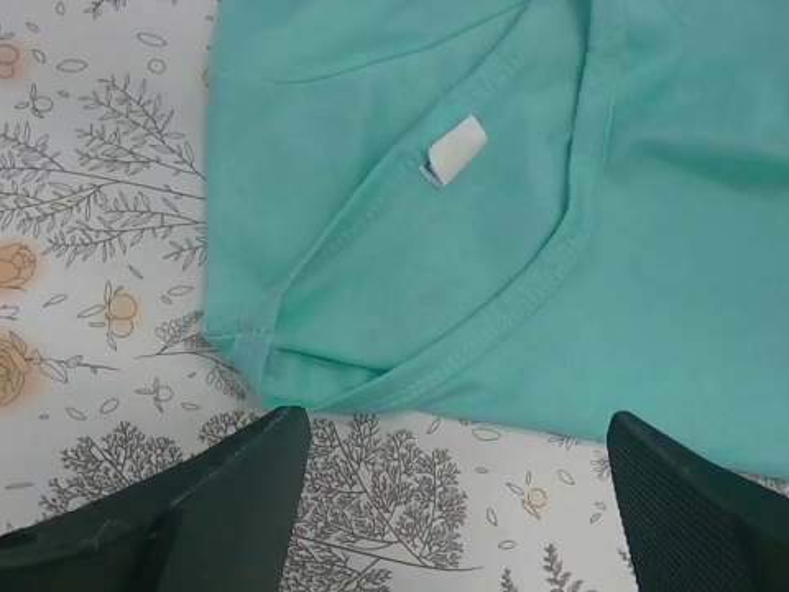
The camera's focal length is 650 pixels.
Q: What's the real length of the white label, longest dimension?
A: 31 millimeters
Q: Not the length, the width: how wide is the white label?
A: 16 millimeters
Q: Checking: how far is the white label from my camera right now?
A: 263 millimeters
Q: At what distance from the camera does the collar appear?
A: 253 millimeters
